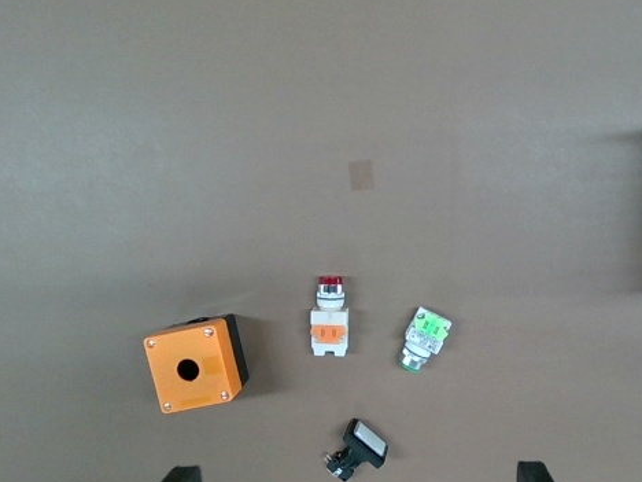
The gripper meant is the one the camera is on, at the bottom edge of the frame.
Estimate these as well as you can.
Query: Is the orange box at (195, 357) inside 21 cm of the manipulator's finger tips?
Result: no
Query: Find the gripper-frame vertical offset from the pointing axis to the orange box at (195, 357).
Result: 4.7 cm down
